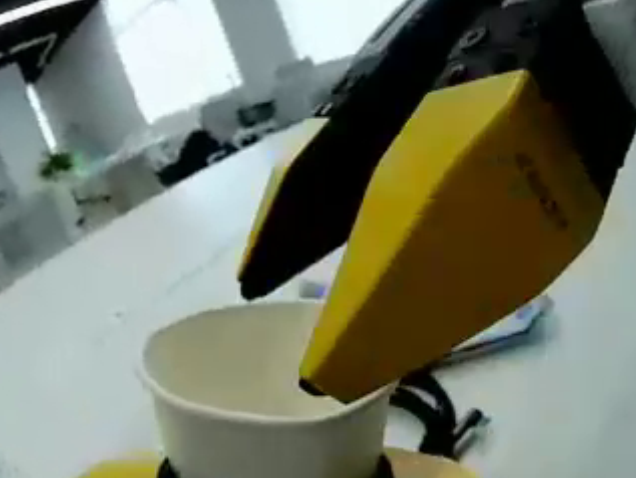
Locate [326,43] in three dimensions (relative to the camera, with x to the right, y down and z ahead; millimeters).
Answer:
(87, -1331, 2695)

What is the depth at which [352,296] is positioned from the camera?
59 mm

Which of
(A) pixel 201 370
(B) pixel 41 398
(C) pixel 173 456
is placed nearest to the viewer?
(C) pixel 173 456

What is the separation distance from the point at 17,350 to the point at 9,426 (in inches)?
8.29

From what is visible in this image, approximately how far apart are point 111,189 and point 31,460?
11.357 feet

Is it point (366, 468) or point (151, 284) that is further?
point (151, 284)

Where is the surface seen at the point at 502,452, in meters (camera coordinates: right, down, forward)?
(0.115, 0.123, 0.216)

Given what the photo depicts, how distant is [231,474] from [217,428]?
0.040 feet

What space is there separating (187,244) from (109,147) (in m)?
5.202

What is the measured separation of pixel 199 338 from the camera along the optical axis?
120mm

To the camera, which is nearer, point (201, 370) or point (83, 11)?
point (201, 370)

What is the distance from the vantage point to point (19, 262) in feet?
6.282

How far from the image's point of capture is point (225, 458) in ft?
0.243

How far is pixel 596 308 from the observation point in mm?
295

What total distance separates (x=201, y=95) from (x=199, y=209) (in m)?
3.194

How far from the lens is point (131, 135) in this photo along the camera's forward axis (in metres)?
4.703

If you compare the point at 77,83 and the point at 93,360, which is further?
the point at 77,83

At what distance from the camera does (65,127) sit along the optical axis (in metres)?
5.059

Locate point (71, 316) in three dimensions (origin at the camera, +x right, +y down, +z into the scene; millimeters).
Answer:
(-381, 116, 575)

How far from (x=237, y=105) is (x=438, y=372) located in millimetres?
3014

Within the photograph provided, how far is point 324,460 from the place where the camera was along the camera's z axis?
75 millimetres

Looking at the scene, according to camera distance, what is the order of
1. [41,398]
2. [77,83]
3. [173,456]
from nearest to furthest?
[173,456] < [41,398] < [77,83]

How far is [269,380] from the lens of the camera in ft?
0.401
